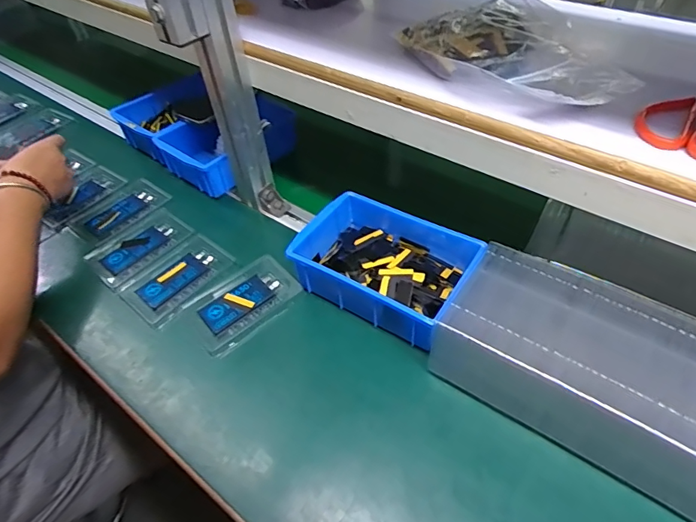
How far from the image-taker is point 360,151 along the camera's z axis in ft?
2.930

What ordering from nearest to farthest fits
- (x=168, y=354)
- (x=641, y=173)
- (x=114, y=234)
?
(x=641, y=173), (x=168, y=354), (x=114, y=234)

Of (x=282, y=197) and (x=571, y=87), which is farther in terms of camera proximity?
(x=282, y=197)

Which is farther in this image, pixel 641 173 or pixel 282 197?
pixel 282 197

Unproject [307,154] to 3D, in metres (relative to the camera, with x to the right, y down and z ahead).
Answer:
(-0.077, -0.203, 0.866)

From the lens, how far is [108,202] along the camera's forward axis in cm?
67.4

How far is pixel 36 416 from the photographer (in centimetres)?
60.3

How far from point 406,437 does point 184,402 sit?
228mm

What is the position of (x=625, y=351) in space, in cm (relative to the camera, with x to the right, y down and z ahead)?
(23.7, 7.7, 38.9)

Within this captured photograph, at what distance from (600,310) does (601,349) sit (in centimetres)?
4.1

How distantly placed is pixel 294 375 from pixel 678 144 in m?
0.402

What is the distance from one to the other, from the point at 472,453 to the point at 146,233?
49.3cm

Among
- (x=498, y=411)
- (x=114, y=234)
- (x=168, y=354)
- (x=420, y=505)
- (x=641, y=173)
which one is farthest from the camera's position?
(x=114, y=234)

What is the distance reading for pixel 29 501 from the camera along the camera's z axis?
599 millimetres

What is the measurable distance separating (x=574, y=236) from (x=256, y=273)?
0.368m

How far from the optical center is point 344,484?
414 millimetres

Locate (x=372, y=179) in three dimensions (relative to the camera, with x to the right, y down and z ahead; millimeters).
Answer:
(51, -166, 932)

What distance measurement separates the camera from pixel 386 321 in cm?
49.8

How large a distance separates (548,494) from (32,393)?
62.5 centimetres

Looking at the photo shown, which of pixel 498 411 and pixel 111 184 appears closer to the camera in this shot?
pixel 498 411

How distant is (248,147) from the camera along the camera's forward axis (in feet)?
1.968

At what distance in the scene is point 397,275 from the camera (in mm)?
527

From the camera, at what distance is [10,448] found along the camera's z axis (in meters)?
0.569
